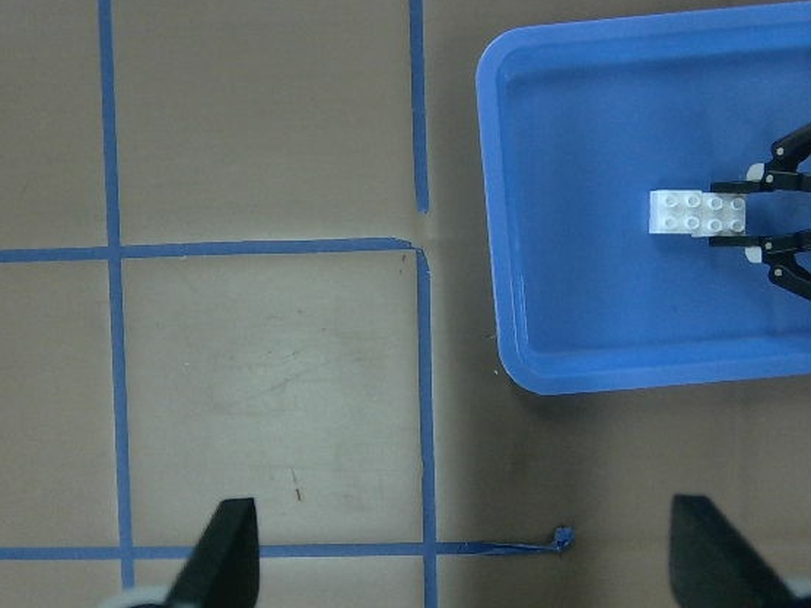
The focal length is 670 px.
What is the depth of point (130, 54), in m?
0.52
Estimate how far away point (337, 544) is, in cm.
53.2
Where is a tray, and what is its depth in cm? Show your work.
Position in the image: (646, 372)
Edges: (672, 15), (702, 381)
Size in pixels = sqrt((702 - 672)**2 + (381 - 15)**2) = 367 px
Real size ~ 26.3 cm
Distance from the camera = focal length * real size / size in pixels = 670 * 26.3 / 367 = 48.0 cm
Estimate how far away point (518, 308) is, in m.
0.51
